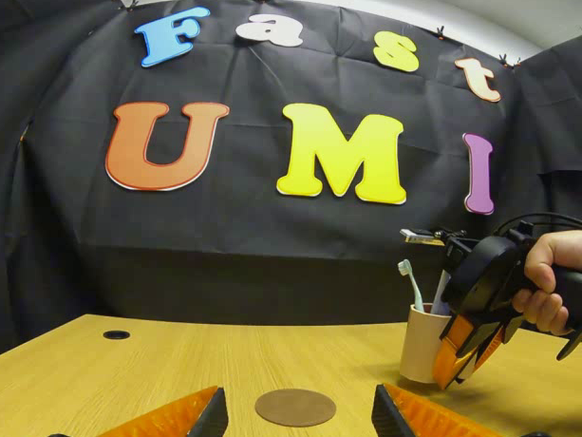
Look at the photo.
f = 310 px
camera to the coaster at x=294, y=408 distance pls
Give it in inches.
around 10 in
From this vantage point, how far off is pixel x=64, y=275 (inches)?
around 21 in
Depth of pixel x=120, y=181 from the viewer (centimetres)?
around 61 cm
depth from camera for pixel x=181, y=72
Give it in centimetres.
around 71 cm
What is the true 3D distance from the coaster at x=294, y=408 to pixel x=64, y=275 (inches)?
around 24 in
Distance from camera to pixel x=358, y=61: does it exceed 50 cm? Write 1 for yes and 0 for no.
1
